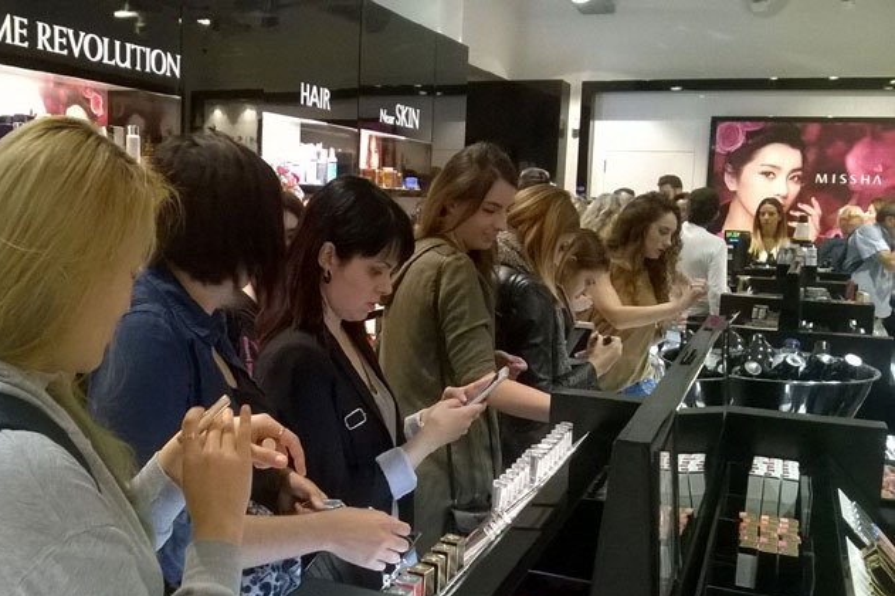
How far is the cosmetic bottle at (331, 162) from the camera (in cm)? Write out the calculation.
Edges: (331, 147), (330, 181)
True span ≈ 21.6 cm
Span in the image = √((331 - 330)² + (181 - 147)²) = 34 px
Focal length ≈ 900 px
Distance from the camera = focal length × true span / span in the image = 900 × 21.6 / 34 = 571.8 cm
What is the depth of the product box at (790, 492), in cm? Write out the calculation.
Edges: (792, 460), (787, 517)
True span ≈ 12.7 cm
Span in the image = √((792 - 787)² + (517 - 460)²) = 57 px
Distance from the camera = focal length × true span / span in the image = 900 × 12.7 / 57 = 200.5 cm
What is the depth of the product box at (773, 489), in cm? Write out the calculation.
Edges: (773, 458), (771, 512)
True span ≈ 12.3 cm
Span in the image = √((773 - 771)² + (512 - 458)²) = 54 px
Distance from the camera = focal length × true span / span in the image = 900 × 12.3 / 54 = 205.0 cm
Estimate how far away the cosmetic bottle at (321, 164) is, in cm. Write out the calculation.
Edges: (322, 148), (322, 184)
True span ≈ 22.8 cm
Span in the image = 184 - 148 = 36 px
Distance from the camera = focal length × true span / span in the image = 900 × 22.8 / 36 = 570.0 cm
